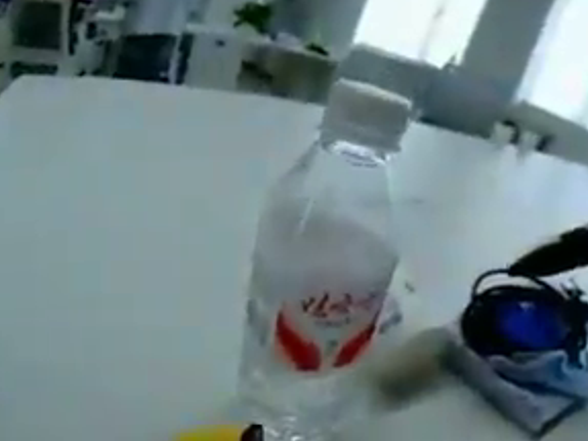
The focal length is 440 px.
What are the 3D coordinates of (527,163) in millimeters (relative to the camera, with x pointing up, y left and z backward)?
(195, -741, -1245)

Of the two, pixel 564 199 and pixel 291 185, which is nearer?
pixel 291 185

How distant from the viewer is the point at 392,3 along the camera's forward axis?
3925 millimetres

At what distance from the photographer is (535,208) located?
0.755 meters

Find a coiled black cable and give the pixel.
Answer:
(529, 329)

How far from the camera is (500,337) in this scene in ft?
0.940

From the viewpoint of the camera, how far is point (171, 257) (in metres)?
0.350

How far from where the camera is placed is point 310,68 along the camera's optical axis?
3.650m

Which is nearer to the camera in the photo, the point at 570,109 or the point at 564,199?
the point at 564,199

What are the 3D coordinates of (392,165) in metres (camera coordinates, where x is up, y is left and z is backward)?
(0.099, -0.173, -0.756)

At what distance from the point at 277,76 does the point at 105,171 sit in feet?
12.454

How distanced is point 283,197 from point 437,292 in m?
0.269

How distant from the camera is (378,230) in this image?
16.0 cm

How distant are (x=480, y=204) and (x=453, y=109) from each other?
1967mm

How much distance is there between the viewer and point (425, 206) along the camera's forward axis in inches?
23.77

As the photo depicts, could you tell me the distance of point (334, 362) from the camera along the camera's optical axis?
17.7 centimetres

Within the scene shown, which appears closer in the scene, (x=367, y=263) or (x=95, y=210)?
(x=367, y=263)

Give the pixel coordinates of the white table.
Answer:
(62, 249)

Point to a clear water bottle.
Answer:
(322, 273)

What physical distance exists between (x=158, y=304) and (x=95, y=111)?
0.504 metres
